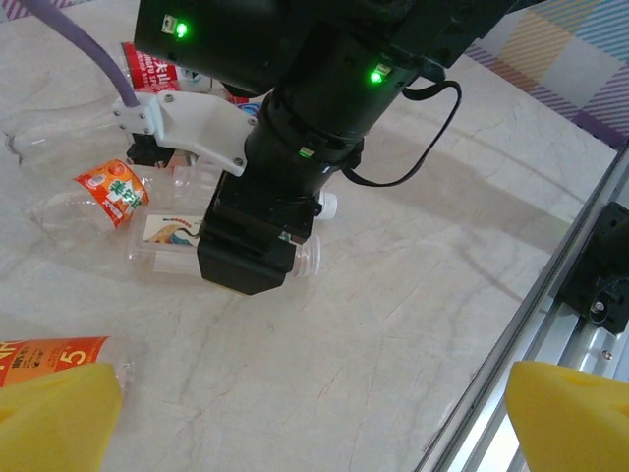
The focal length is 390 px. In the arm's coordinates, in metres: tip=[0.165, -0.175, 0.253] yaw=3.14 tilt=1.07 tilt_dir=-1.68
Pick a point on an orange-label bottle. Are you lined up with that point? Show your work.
Orange-label bottle: pixel (49, 355)
Where the gripper would land if lowered vertically: (252, 462)
Gap right in the picture ≈ -0.139 m
Gap up in the picture ≈ 0.055 m
Picture right, in the arm's axes = (cos(yaw), sin(yaw)) = (cos(3.14), sin(3.14)) = (-1.000, 0.002)
Picture up, in the arm's axes = (-sin(yaw), cos(yaw)) = (-0.002, -1.000)
Move = gap right × picture right + gap up × picture up = -0.139 × (-1.000, 0.002) + 0.055 × (-0.002, -1.000) = (0.139, -0.055) m
New position = tip + move = (0.165, -0.175) + (0.139, -0.055) = (0.304, -0.230) m
Distance to move = √(0.139² + (-0.055)²) = 0.149 m
Lined up (within 0.02 m)? 0.149 ≥ 0.02, so no
